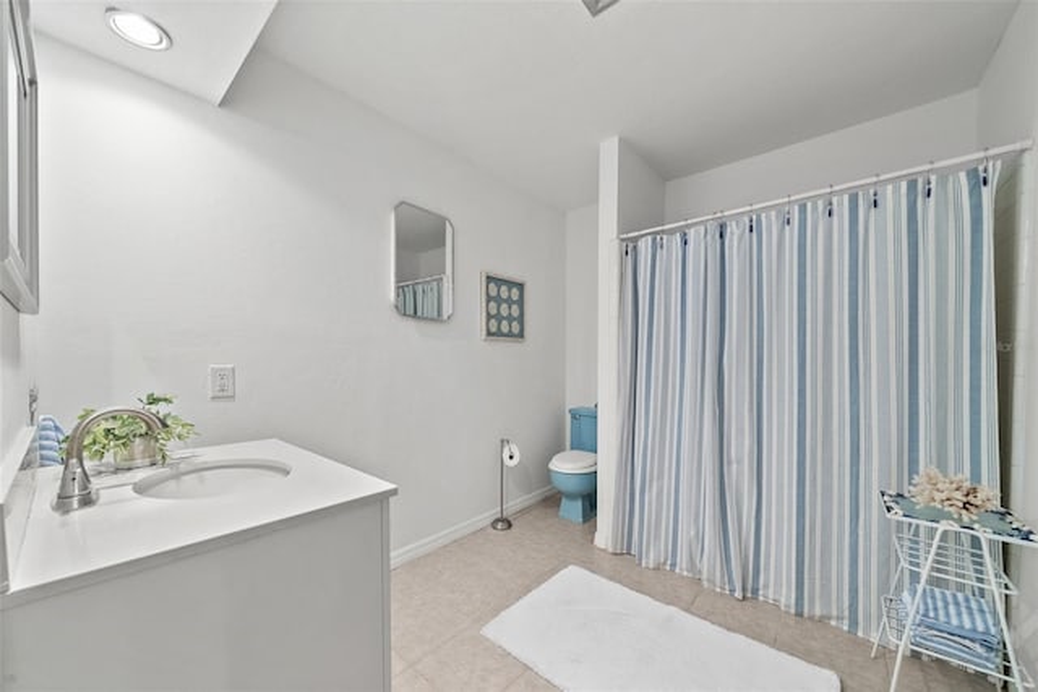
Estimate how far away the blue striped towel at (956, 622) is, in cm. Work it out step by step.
Opposite edges: (898, 609), (1000, 632)
Real size: about 32.9 cm
Size in pixels = sqrt((1000 - 898)^2 + (632 - 609)^2) = 105 px
Focal length: about 400 px
Distance from the camera = focal length * real size / size in pixels = 400 * 32.9 / 105 = 125.3 cm
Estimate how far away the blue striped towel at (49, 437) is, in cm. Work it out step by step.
Opposite edges: (50, 415), (48, 466)
Real size: about 13.8 cm
Size in pixels = sqrt((50 - 48)^2 + (466 - 415)^2) = 51 px
Distance from the camera = focal length * real size / size in pixels = 400 * 13.8 / 51 = 108.2 cm
